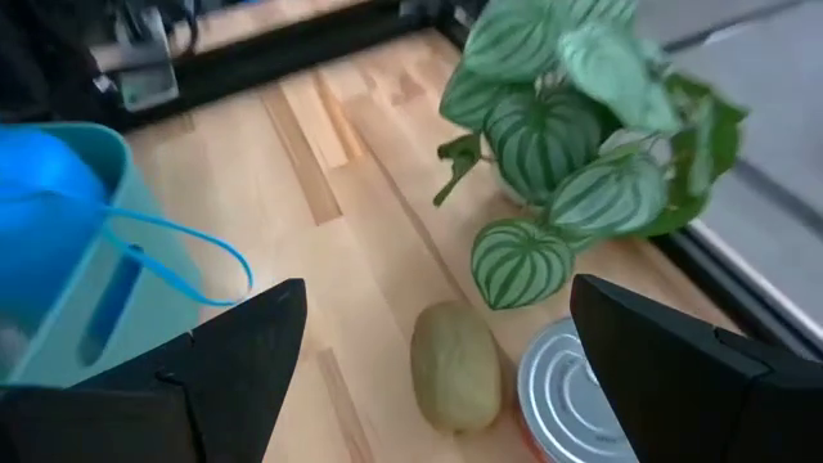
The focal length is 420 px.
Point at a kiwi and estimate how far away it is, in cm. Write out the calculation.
Location: (455, 364)
Opposite edges: (447, 303), (463, 433)
Apparent span = sqrt((463 - 447)**2 + (433 - 303)**2) = 131 px
Real span ~ 6.7 cm
Depth = focal length * real span / apparent span = 420 * 6.7 / 131 = 21.5 cm
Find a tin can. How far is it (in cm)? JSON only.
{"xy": [580, 399], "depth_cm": 21.2}
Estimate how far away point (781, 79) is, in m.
1.654
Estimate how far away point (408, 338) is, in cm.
26.8
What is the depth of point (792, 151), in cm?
143.5
